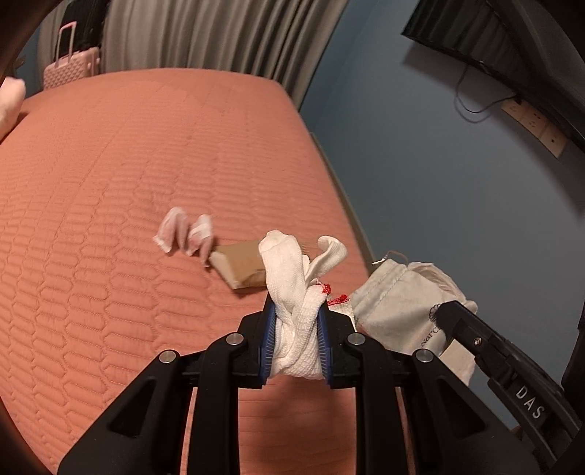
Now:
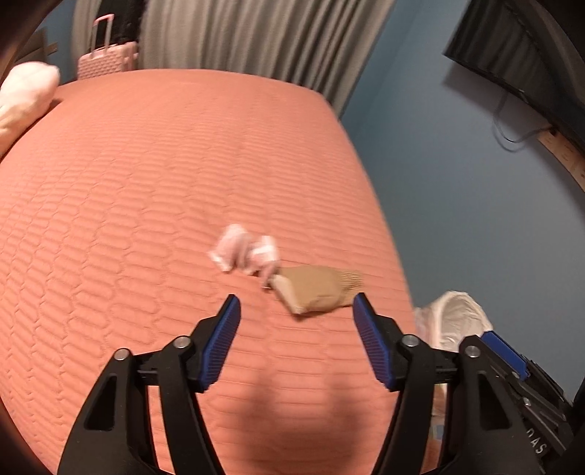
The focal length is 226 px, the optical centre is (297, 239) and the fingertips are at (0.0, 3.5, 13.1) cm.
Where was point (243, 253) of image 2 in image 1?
[181, 233]
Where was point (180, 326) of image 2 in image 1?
[127, 310]
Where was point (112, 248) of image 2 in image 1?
[69, 244]
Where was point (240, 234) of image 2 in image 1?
[177, 215]
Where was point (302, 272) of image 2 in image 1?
[239, 248]
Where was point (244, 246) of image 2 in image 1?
[181, 227]
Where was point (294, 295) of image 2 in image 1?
[231, 270]
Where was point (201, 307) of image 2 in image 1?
[146, 290]
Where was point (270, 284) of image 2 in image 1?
[209, 262]
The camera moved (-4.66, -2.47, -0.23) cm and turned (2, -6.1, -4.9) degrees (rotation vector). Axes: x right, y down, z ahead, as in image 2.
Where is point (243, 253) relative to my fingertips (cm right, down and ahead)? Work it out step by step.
Match in image 1: (181, 233)
Lens distortion: too large to triangulate
Depth by eye ~ 26.6 cm
Right of the camera ~ -6.5 cm
Down from the camera ~ 1.6 cm
Offset = (right, down, depth) - fingertips = (-6.5, 1.6, 26.6) - (0.0, 3.5, 13.1) = (-6.5, -1.9, 13.5) cm
Between the fingers? no
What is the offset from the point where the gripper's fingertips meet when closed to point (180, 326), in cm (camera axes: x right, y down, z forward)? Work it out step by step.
Match in image 1: (127, 310)
Lens distortion: large, but it has little effect on this depth
With the camera's turn undone = (127, 310) rotated by (-2, 6.1, 4.9) degrees = (155, 300)
Disparity in y = 300 - 326 = -26 px
Pixels from centre = 300 - 239 = 61 px
Depth = (focal length * move down - pixels from centre * move ahead) / disparity = (226 * (-2.47) - 61 * (-0.23)) / (-26) = (-558.22 - (-14.03)) / (-26) = -544.19 / (-26) = 20.9 cm
Right of the camera ~ -12.8 cm
Down from the camera ~ 9.5 cm
Offset = (right, down, depth) - fingertips = (-12.8, 9.5, 20.9) - (0.0, 3.5, 13.1) = (-12.8, 6.0, 7.8) cm
Between the fingers? no
